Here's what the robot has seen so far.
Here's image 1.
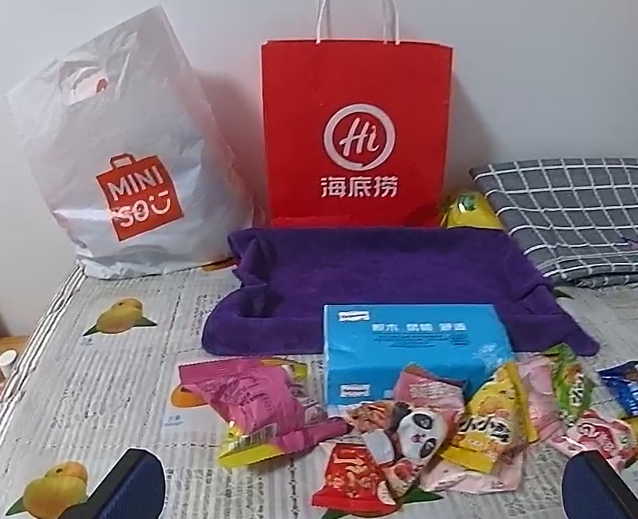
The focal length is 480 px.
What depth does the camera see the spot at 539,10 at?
59.2 cm
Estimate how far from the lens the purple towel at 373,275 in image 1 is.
56.8 cm
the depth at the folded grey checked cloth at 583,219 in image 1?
62.3 cm
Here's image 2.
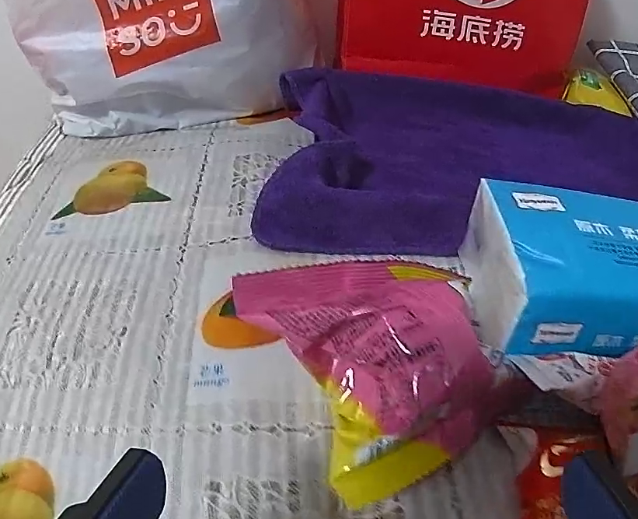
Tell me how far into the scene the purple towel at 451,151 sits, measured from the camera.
36.7 cm
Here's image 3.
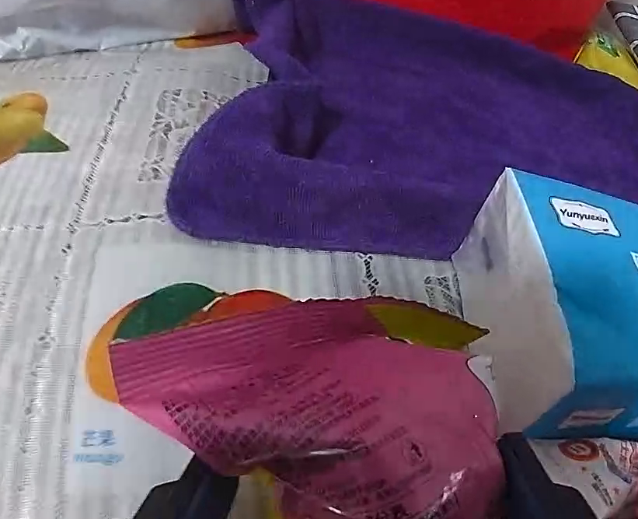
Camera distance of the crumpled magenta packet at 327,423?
9.1 cm
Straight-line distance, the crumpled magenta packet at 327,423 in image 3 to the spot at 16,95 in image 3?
26.9 cm
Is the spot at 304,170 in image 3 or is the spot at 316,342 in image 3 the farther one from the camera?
the spot at 304,170 in image 3
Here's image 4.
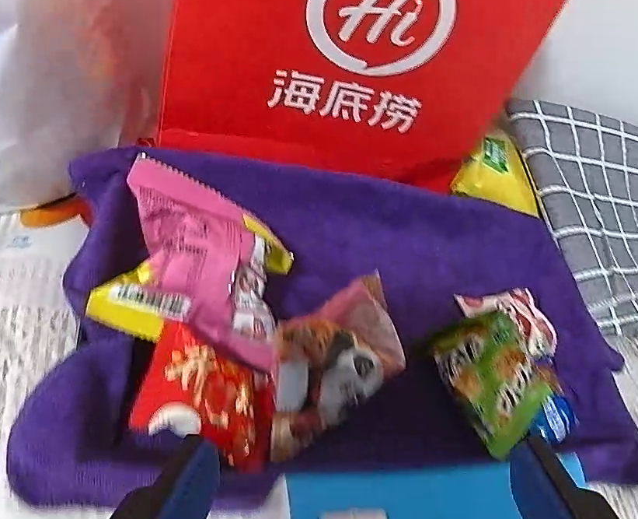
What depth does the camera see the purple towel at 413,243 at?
34.8 cm
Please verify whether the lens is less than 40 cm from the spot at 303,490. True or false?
true
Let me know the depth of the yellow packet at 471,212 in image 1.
63.6 cm
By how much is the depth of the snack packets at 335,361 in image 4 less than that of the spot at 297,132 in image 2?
18.0 cm
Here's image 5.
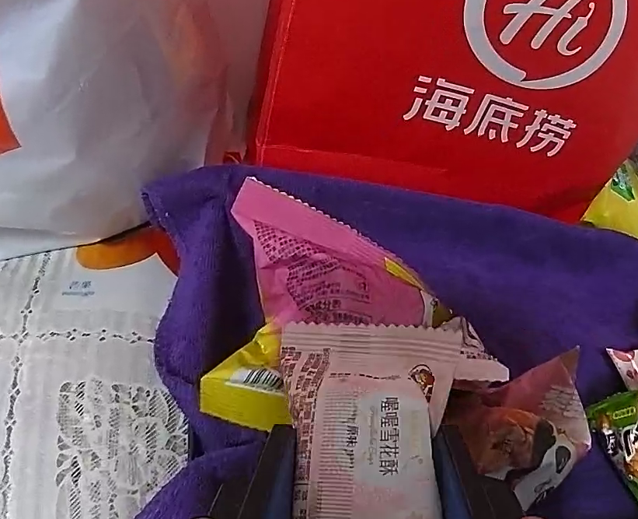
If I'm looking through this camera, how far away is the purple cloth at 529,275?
27.6 cm
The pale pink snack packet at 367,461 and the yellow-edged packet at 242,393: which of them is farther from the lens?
the yellow-edged packet
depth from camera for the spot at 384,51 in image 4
26.1 cm
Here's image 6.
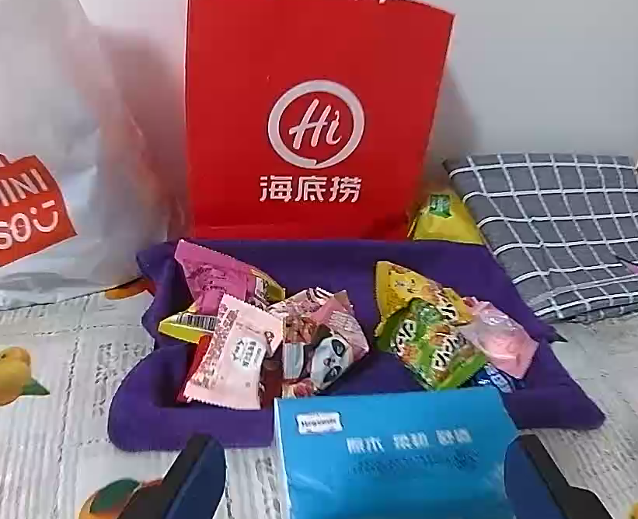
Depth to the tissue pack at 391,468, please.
24.8 cm
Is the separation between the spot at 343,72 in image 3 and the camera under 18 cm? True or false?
false
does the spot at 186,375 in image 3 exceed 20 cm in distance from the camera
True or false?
false
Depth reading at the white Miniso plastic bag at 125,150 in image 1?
49.9 cm
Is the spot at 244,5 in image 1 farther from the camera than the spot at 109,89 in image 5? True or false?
true
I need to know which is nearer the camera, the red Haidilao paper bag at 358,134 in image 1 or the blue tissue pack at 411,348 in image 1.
the blue tissue pack
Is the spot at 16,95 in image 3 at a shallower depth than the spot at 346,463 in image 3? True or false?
false
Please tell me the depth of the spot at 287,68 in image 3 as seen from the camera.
21.1 cm
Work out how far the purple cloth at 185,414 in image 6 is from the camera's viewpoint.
29.4 cm
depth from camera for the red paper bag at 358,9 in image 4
23.8 cm
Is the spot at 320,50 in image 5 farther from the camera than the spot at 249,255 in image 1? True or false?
false
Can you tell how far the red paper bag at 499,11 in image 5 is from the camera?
17.8 cm
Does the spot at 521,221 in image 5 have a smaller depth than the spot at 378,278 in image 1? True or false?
true
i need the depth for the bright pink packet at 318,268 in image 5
16.5 cm
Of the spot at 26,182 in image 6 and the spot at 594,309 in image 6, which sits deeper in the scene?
the spot at 594,309 in image 6
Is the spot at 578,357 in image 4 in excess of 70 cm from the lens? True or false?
false
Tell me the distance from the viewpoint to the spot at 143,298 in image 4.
20.9 cm
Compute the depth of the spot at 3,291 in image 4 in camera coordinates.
23.2 cm
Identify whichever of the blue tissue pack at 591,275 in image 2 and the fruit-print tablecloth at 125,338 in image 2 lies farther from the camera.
the fruit-print tablecloth
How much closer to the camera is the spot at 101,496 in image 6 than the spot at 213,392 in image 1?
6.9 cm
